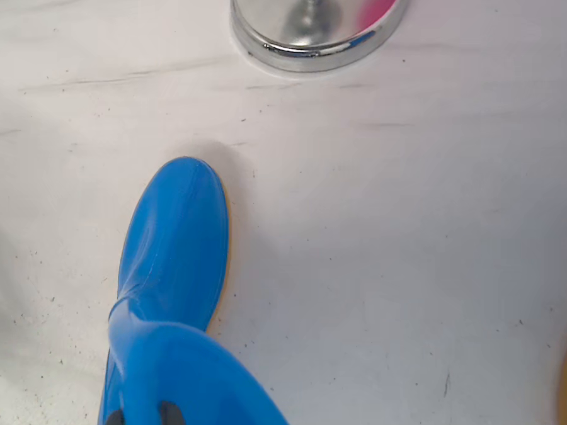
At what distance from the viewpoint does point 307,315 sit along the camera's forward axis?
335mm

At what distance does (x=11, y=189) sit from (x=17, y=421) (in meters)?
0.198

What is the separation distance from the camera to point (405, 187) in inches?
14.32

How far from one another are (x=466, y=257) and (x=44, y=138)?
0.369 m

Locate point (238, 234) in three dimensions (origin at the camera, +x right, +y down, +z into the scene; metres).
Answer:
(-0.039, 0.017, 0.352)

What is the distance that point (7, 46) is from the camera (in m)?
0.414

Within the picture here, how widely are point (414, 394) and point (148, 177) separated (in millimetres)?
246

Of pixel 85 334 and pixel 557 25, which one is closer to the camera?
pixel 85 334

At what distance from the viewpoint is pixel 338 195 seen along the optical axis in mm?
362

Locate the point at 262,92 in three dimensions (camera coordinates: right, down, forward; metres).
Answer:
(-0.022, -0.100, 0.390)

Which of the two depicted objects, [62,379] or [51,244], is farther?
[51,244]

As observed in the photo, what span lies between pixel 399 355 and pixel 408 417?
1.39 inches

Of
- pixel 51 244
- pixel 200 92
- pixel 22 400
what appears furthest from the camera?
pixel 200 92

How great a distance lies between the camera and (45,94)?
39.4 cm

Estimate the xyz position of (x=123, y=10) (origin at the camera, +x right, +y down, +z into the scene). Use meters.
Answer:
(-0.170, -0.205, 0.424)

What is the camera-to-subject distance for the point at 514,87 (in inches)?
15.24

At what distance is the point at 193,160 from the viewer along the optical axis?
13.91 inches

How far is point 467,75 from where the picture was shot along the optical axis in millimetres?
391

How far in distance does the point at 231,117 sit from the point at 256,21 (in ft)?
0.278

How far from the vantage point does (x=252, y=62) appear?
400 mm

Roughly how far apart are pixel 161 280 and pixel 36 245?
14.6cm

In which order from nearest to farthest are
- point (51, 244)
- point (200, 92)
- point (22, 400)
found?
point (22, 400) < point (51, 244) < point (200, 92)

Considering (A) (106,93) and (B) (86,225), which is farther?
(A) (106,93)
